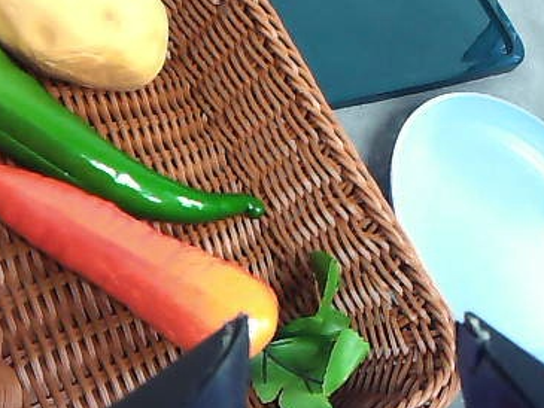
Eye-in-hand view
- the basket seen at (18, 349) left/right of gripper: left
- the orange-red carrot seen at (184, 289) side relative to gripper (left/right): left
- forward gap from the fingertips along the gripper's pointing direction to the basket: 12 centimetres
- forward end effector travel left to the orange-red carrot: 13 centimetres
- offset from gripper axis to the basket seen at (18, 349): left by 13 centimetres, down by 8 centimetres
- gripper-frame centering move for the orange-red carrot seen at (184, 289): left by 7 centimetres, down by 5 centimetres
